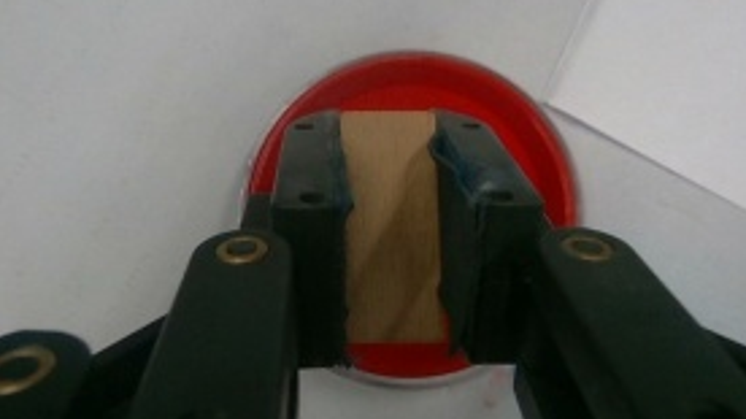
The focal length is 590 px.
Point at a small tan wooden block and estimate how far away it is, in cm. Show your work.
Position in the image: (393, 220)
Endpoints: (389, 110), (396, 340)
Apparent span = √((396 - 389)² + (340 - 110)²) = 230 px
Physical span ≈ 3.9 cm
Depth = focal length · physical span / apparent span = 590 · 3.9 / 230 = 10.0 cm
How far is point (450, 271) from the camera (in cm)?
9.4
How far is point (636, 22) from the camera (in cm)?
15.4
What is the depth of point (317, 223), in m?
0.08
